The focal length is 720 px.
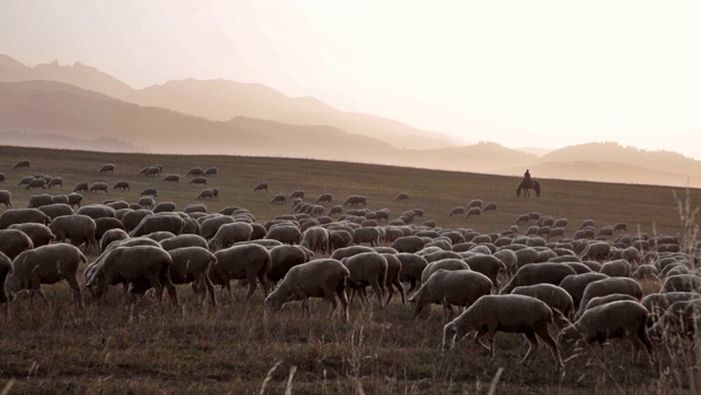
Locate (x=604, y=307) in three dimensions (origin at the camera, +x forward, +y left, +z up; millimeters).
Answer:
(11352, -3984, -1730)

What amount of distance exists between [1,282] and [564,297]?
31.6 feet

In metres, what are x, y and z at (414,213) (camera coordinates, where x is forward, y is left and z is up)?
(42.69, -3.79, -0.94)

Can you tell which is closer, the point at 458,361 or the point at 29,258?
the point at 458,361

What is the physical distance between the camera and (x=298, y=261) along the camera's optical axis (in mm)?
16047

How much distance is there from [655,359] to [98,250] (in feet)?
54.7

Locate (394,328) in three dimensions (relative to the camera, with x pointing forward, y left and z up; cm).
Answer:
(1262, -78, -229)

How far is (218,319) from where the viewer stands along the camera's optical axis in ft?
40.1

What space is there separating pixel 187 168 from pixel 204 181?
7540 millimetres

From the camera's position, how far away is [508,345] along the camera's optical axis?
12195mm

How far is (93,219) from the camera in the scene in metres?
21.7

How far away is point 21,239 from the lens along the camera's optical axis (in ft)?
51.6

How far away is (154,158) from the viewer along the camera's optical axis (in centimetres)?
5991

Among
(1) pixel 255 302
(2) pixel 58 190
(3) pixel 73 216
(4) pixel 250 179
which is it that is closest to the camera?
(1) pixel 255 302

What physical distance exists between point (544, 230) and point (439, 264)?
81.6 feet

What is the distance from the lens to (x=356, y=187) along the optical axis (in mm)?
56094

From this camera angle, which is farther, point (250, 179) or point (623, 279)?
point (250, 179)

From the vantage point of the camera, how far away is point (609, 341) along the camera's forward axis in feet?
39.5

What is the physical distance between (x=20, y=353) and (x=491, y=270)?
10528 millimetres

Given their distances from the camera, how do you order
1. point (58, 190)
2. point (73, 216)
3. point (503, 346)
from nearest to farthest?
point (503, 346), point (73, 216), point (58, 190)

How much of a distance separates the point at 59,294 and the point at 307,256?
5412 millimetres

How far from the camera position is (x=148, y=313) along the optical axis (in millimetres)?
12617

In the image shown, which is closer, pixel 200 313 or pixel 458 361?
pixel 458 361
